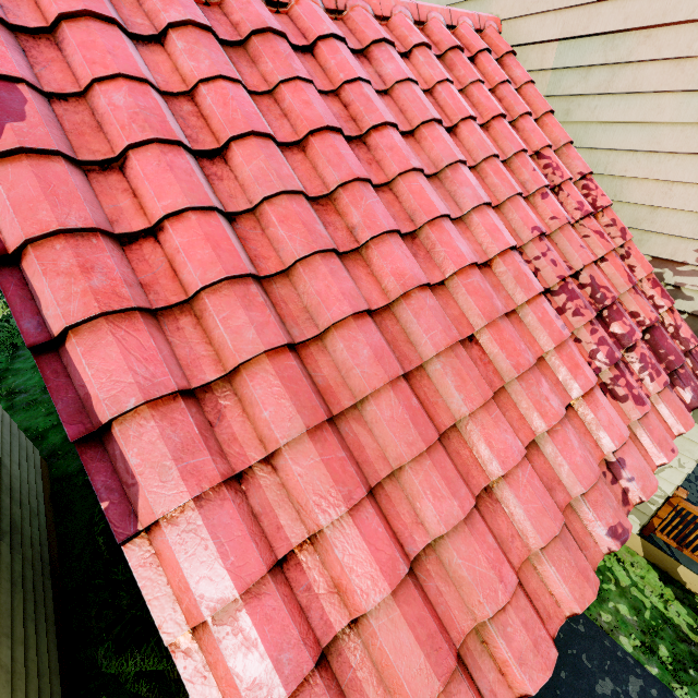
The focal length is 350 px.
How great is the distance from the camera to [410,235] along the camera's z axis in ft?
8.36

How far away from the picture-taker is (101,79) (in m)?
1.82

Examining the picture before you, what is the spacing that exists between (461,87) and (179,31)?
8.49 ft

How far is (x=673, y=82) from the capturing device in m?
3.29

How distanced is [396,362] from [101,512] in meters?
6.95

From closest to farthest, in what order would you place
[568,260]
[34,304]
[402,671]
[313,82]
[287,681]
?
[287,681] → [34,304] → [402,671] → [313,82] → [568,260]

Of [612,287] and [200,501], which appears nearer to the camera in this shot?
[200,501]

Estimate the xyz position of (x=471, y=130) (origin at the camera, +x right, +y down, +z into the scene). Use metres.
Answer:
(1.11, -1.98, 3.15)

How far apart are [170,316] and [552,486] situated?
8.47 feet

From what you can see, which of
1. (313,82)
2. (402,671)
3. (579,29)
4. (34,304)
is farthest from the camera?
(579,29)

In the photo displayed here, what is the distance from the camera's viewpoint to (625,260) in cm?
378

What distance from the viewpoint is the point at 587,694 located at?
4.16m

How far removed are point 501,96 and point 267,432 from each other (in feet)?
13.7

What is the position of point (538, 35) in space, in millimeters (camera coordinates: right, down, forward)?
(2135, -3538, 3938)

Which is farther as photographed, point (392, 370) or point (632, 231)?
point (632, 231)

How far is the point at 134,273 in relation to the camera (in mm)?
1657

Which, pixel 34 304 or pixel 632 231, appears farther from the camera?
pixel 632 231

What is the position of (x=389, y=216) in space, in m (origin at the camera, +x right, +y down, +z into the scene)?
(0.28, -0.90, 2.38)

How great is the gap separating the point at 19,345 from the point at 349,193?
44.0ft

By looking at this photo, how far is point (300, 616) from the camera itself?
1496 millimetres

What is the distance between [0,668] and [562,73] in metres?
8.44

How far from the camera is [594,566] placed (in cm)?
230

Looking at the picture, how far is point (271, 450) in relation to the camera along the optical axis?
165 centimetres
